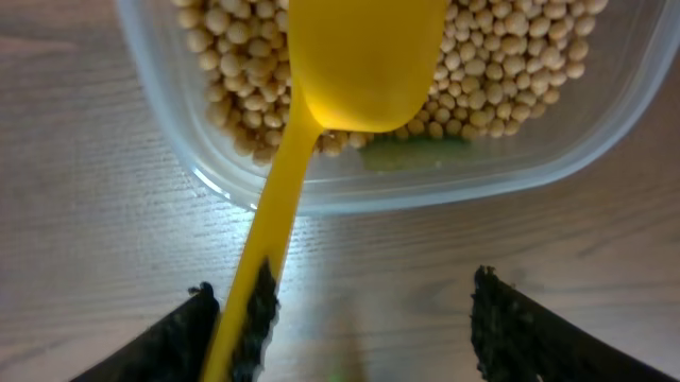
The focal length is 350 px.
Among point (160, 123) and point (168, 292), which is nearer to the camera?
point (160, 123)

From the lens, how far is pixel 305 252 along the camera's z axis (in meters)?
0.225

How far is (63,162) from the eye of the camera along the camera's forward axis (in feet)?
0.571

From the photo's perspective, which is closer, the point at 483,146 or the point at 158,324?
the point at 158,324

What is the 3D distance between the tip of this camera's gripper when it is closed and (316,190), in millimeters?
43

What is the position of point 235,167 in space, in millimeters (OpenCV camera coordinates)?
(-33, -7, 114)

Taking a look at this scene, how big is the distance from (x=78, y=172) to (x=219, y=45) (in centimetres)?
12.8

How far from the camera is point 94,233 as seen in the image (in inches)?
7.76

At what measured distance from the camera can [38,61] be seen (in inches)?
5.91

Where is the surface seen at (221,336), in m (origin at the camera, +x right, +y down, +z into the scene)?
(-0.022, 0.029, 0.067)

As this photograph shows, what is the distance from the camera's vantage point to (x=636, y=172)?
0.228m

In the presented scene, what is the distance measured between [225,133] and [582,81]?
130mm

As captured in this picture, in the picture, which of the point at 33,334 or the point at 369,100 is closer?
the point at 369,100

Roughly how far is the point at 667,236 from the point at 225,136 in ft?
1.090

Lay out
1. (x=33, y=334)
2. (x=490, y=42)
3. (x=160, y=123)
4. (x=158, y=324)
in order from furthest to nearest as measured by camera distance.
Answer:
(x=33, y=334), (x=490, y=42), (x=160, y=123), (x=158, y=324)

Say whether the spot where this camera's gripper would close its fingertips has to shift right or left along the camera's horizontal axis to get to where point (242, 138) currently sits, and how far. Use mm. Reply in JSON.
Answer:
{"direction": "left", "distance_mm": 32}

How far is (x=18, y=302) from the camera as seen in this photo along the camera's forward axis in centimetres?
21.5

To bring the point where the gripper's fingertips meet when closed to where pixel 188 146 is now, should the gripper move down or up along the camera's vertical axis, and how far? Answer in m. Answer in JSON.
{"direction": "up", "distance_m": 0.047}

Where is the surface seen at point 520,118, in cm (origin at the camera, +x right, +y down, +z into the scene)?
(7.3, -2.8, 13.6)

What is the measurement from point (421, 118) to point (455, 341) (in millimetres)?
234

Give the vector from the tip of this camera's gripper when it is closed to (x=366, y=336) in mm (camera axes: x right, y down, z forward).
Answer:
(24, 84, 183)

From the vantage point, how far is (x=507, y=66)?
0.427 feet

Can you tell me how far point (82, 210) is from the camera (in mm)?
189

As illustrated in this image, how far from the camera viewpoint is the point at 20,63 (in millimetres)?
150

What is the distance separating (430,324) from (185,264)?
19.3 cm

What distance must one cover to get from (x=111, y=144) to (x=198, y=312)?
0.131 m

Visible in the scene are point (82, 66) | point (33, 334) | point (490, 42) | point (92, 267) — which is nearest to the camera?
point (490, 42)
